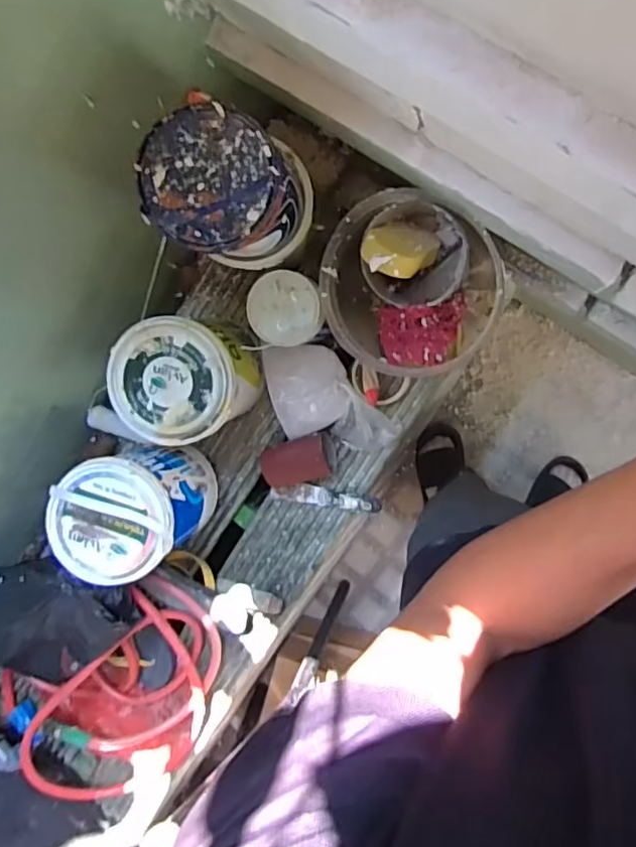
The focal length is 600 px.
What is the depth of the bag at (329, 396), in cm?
96.2
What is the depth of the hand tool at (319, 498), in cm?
99.2
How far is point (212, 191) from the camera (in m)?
0.650
